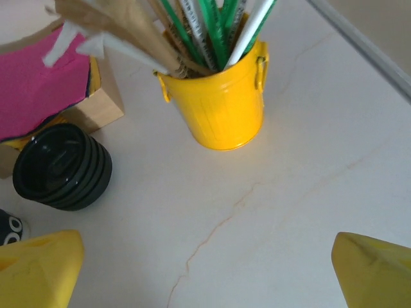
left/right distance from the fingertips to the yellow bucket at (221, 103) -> 1.2 cm right.
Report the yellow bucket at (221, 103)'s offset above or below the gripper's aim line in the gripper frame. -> Roughly 1.3 cm up.
